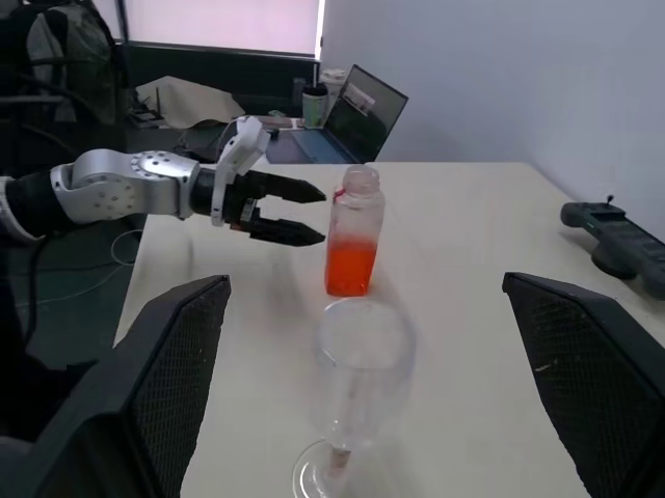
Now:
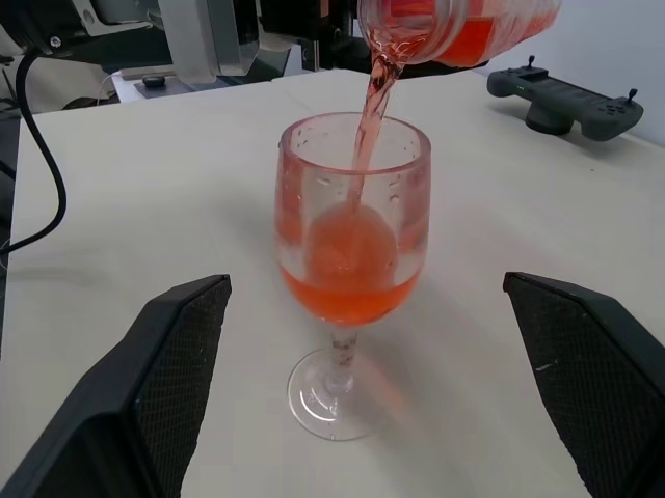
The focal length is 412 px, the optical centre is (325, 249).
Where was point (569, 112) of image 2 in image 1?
[631, 262]
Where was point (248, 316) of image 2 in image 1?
[281, 395]
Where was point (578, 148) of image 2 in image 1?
[637, 297]
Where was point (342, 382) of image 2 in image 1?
[336, 478]
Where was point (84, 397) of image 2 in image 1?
on the gripper
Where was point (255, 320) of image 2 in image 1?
[285, 399]
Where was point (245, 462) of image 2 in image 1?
out of view
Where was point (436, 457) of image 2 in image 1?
out of view
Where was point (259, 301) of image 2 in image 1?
[293, 383]
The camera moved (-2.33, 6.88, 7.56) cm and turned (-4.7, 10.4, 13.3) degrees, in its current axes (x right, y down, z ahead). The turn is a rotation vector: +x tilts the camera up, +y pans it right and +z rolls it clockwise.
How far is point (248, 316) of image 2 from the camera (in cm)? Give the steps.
Same point in image 1: (281, 395)
Lens distortion: small
With the camera's turn undone = (281, 395) rotated by (4.7, -10.4, -13.3) degrees = (238, 377)
Disparity in y = 377 − 316 = 61 px
Pixels from centre = 377 − 249 = 128 px
Depth = (focal length × move down − pixels from centre × move ahead) ÷ disparity = (412 × 6.88 − 128 × 7.56) ÷ 61 = (2834.56 − 967.68) ÷ 61 = 1866.88 ÷ 61 = 30.6 cm
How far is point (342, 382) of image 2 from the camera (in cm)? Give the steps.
Same point in image 1: (336, 478)
Lens distortion: small
With the camera's turn undone = (336, 478) rotated by (4.7, -10.4, -13.3) degrees = (309, 436)
Disparity in y = 436 − 382 = 54 px
Pixels from centre = 436 − 249 = 187 px
Depth = (focal length × move down − pixels from centre × move ahead) ÷ disparity = (412 × 6.88 − 187 × 7.56) ÷ 54 = (2834.56 − 1413.72) ÷ 54 = 1420.84 ÷ 54 = 26.3 cm
